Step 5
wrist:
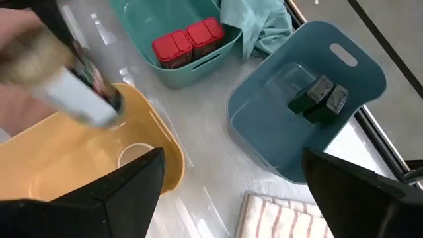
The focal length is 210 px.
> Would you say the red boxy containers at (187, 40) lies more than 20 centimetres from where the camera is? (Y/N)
Y
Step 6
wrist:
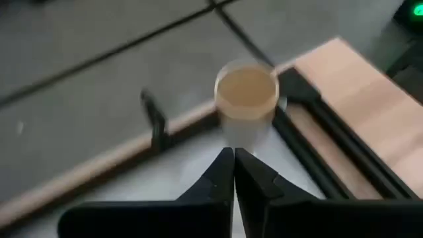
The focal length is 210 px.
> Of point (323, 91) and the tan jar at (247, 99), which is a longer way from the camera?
Point (323, 91)
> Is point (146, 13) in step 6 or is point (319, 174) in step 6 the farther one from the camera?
Point (146, 13) in step 6
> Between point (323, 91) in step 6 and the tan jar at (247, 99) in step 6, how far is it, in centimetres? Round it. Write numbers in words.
Sixteen centimetres
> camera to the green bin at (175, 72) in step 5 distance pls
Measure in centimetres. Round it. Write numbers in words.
Thirty-four centimetres
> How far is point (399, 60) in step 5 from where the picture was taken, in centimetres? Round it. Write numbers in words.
One hundred fifty-eight centimetres
